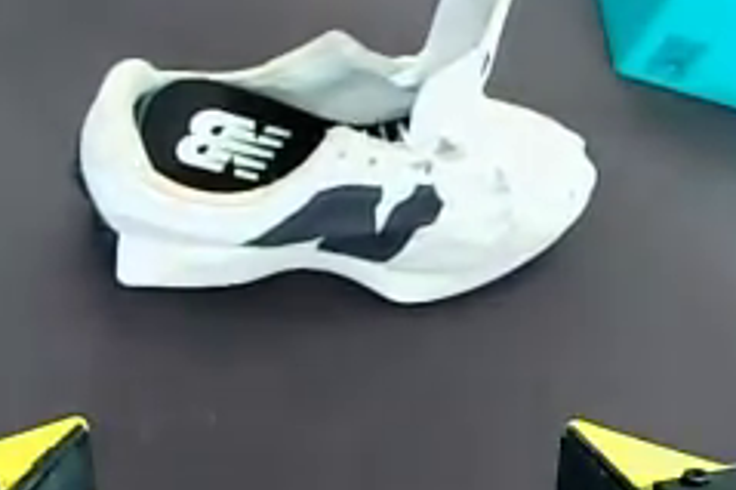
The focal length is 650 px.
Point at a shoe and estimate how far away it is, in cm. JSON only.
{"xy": [349, 161], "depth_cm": 28.1}
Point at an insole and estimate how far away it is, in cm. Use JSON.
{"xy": [217, 140], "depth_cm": 30.8}
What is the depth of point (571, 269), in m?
0.391
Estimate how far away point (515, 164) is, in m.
0.332
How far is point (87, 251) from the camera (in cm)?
35.0
